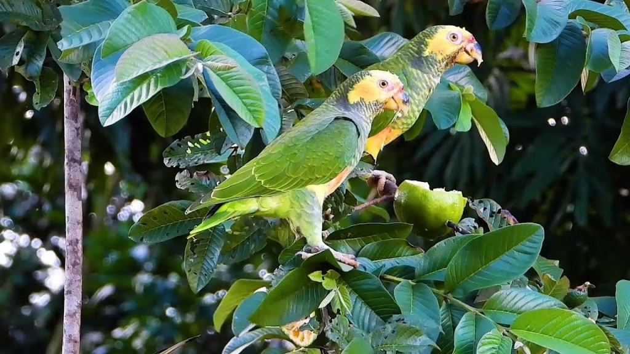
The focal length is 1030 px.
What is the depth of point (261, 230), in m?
1.085
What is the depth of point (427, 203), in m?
1.023
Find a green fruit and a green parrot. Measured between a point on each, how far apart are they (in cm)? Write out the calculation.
Green fruit: pixel (427, 208), depth ≈ 102.3 cm
Green parrot: pixel (307, 160), depth ≈ 99.2 cm
Difference in the image plane ≈ 12.8 cm
Depth difference = 102.3 − 99.2 = 3.1 cm
Straight-line distance = √(difference in the image plane² + depth difference²) = √(12.8² + 3.1²) = 13.2 cm
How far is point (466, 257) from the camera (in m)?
0.886
